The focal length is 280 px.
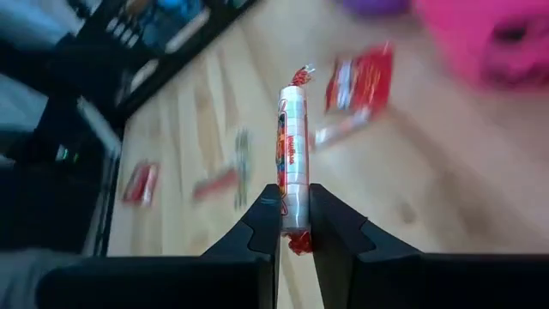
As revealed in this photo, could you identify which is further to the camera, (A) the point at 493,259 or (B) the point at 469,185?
(B) the point at 469,185

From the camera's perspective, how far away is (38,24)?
1.719 ft

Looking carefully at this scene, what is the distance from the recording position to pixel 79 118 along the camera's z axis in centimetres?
63.3

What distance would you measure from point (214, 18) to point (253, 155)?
0.367m

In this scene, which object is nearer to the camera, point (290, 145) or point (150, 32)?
point (290, 145)

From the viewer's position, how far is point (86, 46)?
568 millimetres

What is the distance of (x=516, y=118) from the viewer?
8.40 inches

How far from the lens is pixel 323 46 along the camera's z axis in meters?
0.388

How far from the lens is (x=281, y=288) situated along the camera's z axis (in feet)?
0.866

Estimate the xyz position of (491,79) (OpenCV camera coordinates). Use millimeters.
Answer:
(171, -58, 218)

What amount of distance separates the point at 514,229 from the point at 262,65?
380 millimetres

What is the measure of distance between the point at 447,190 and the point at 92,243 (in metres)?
0.578

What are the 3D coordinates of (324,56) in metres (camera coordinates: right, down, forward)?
(0.069, -0.131, 0.378)

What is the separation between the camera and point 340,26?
0.388 m

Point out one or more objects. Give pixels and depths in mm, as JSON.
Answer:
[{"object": "pink-white stick candy", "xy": [292, 146], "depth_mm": 110}]

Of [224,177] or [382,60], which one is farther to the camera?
[224,177]

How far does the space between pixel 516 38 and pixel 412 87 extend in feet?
0.358

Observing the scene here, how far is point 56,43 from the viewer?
1.783 feet
